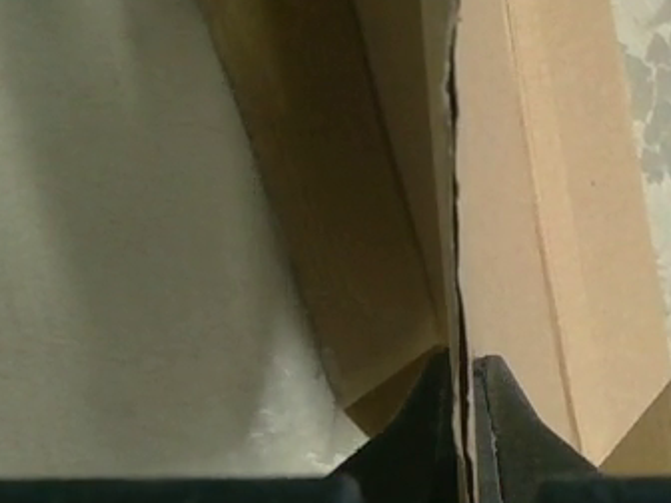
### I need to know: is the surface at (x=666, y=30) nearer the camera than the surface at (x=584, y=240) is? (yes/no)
no

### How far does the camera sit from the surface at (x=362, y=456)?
Maybe 9.7 centimeters.

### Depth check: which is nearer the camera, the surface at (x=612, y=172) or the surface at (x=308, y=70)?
That would be the surface at (x=612, y=172).

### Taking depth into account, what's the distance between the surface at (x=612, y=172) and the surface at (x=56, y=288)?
Straight line: 15.1 centimeters.

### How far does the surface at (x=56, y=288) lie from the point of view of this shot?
Somewhere near 25.0 centimeters.

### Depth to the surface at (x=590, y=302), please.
Roughly 21.4 centimeters.

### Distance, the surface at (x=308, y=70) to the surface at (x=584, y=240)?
It's about 10.5 centimeters.

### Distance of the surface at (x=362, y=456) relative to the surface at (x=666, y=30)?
Close to 33.6 centimeters.

